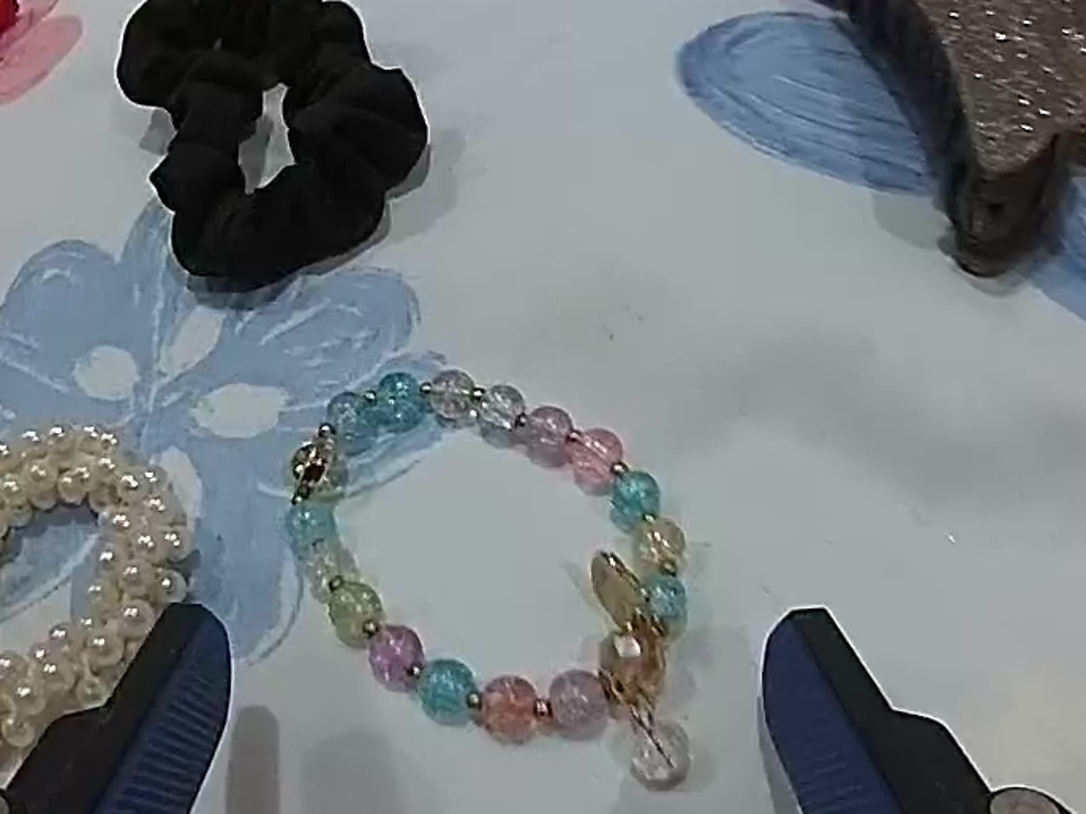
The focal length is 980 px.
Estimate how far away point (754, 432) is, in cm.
15.2
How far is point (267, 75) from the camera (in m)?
0.207
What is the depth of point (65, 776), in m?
0.081
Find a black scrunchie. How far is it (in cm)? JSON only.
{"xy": [209, 54], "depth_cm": 20.7}
